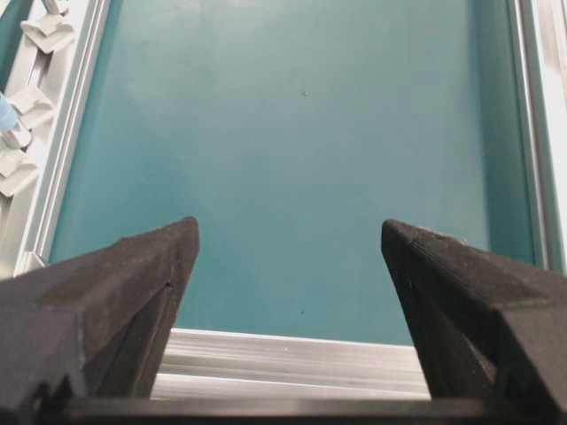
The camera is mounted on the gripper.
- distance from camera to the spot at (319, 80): 32.1 cm.
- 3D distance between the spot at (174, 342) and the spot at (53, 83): 14.3 cm.
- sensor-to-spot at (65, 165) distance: 28.4 cm.
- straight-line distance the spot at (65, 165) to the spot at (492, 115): 23.2 cm.
